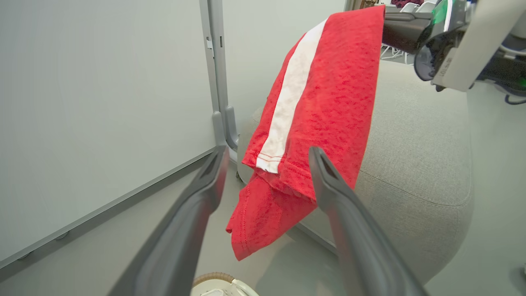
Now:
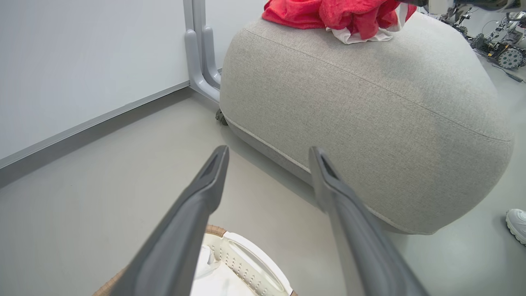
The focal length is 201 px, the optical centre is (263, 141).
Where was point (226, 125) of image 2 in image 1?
[242, 182]
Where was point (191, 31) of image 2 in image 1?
[217, 112]
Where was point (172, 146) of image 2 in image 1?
hidden
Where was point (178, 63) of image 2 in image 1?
[206, 135]
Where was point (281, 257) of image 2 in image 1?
out of view
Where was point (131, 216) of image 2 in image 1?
hidden
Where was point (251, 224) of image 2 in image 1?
[261, 273]
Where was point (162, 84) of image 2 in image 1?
[194, 152]
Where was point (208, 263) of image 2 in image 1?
out of view
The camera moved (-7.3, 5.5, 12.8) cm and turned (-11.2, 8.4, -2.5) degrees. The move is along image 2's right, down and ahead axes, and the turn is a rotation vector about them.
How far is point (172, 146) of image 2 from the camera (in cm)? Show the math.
Match in image 1: hidden, so can't triangulate
Depth ≈ 56.6 cm
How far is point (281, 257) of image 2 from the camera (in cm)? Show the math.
Match in image 1: out of view, so can't triangulate
Depth ≈ 41.3 cm
